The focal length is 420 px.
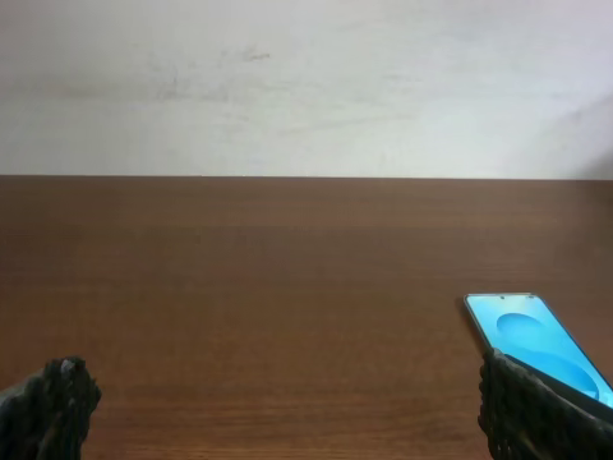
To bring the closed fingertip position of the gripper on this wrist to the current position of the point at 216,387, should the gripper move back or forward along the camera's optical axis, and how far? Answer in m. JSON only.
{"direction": "forward", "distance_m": 0.197}

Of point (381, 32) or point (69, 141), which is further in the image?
point (69, 141)

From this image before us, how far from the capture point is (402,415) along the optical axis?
0.28 metres

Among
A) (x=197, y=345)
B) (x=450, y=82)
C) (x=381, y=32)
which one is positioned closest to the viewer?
(x=197, y=345)

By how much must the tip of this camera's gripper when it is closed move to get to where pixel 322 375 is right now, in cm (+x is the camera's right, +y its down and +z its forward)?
(1.6, 7.3, 21.2)

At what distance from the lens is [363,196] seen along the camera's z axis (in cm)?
57.3

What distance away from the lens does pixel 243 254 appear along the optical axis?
0.44 m

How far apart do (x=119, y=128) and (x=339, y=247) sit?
1.171 ft

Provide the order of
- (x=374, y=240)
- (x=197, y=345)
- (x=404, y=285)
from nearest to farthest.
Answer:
(x=197, y=345) → (x=404, y=285) → (x=374, y=240)

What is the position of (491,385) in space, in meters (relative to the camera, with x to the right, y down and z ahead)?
(0.042, 0.035, 0.094)

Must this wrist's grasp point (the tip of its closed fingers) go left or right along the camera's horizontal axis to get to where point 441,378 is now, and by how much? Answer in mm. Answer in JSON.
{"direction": "right", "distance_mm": 103}

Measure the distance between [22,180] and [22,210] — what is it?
103mm

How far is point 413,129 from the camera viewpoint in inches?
23.21

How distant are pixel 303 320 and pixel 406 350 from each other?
0.09m

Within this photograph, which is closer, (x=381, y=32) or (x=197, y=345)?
(x=197, y=345)

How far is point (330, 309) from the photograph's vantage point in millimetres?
370

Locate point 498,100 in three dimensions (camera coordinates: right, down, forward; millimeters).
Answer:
(263, -177, 575)

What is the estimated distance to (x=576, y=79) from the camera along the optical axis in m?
0.57

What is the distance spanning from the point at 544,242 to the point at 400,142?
0.23 m

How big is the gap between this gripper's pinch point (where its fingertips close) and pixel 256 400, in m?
0.21

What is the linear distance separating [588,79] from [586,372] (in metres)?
0.44

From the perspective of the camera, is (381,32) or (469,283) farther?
(381,32)

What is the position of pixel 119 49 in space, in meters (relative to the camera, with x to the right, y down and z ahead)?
(-0.240, -0.231, 0.520)

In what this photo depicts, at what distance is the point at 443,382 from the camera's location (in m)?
0.30

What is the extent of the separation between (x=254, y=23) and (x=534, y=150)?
0.43 metres

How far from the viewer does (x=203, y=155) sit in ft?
1.96

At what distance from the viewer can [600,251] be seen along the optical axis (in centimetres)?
46.7
